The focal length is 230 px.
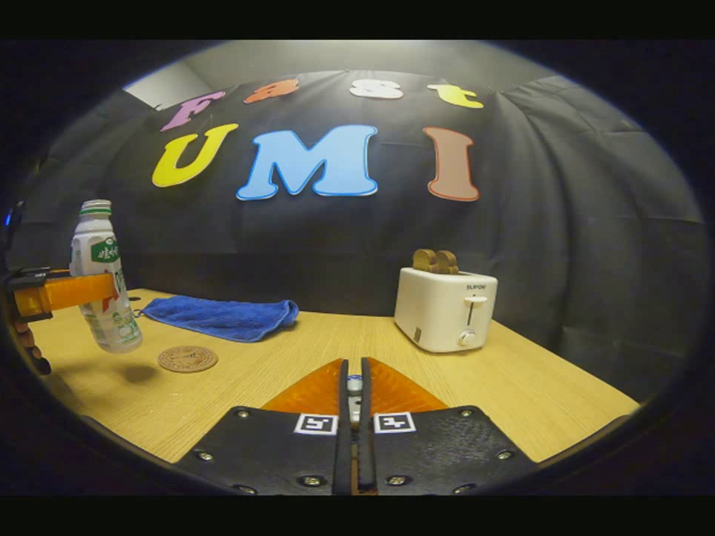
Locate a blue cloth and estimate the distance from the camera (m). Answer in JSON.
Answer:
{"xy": [219, 316], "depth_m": 0.389}

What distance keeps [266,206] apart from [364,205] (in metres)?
0.247

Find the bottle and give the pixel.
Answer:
(100,252)

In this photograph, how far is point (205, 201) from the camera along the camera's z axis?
0.505 metres

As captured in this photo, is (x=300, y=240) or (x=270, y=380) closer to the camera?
(x=270, y=380)

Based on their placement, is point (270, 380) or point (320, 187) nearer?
point (270, 380)

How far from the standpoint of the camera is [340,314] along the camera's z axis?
0.574 metres

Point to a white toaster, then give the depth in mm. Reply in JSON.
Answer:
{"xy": [447, 309], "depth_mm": 345}

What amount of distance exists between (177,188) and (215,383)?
667 millimetres

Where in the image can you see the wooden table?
(532,401)

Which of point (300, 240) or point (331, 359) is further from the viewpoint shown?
point (300, 240)

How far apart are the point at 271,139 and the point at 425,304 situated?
0.626m

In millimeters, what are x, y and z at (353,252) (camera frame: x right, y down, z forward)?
(-10, -42, 546)

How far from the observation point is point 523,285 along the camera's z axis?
0.476 metres

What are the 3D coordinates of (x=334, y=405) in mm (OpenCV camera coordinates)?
(-9, 66, 79)

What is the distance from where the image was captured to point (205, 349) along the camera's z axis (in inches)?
10.70

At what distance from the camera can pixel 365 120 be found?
51.2cm

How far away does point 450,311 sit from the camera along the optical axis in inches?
13.52

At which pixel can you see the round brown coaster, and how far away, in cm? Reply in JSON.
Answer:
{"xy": [188, 358], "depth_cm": 23.1}

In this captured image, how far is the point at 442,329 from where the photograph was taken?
34.7 cm

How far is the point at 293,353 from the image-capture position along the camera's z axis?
0.329 m

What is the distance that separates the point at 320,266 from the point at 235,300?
10.47 inches
